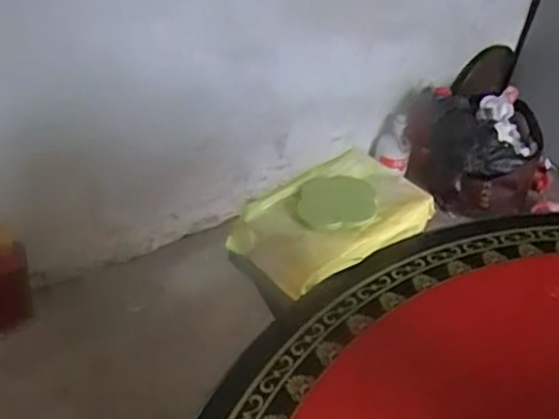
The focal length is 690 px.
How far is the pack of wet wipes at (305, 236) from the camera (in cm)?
69.8
